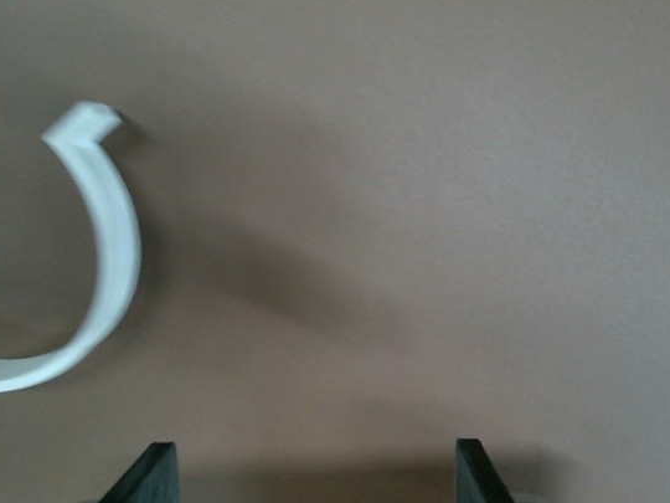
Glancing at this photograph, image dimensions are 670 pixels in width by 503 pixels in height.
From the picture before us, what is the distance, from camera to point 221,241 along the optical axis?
0.256 m

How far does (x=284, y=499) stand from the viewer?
29.5cm

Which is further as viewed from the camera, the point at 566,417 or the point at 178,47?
the point at 566,417

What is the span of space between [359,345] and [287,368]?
1.70 inches

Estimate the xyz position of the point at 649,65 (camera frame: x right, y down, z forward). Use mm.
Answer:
(158, -93, 238)

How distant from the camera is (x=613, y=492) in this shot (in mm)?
298

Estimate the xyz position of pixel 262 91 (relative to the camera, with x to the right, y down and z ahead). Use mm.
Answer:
(-35, -78, 239)

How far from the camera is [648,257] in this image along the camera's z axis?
10.30 inches

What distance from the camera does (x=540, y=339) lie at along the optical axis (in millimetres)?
272

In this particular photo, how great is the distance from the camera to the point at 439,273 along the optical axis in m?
0.262

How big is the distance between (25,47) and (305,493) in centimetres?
28.5

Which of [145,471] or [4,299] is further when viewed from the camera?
[4,299]

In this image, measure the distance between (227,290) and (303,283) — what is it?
4.1 cm

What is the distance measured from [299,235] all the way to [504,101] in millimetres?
124

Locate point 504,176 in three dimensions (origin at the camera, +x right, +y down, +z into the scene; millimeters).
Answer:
(89, -39, 250)

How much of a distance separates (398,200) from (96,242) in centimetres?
16.0

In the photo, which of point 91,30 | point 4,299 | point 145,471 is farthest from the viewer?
point 4,299

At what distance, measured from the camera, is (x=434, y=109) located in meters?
0.242

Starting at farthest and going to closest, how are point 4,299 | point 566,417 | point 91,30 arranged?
1. point 566,417
2. point 4,299
3. point 91,30

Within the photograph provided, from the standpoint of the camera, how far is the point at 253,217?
25.4 centimetres

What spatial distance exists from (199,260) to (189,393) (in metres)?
0.080

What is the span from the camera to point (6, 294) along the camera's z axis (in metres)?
0.261
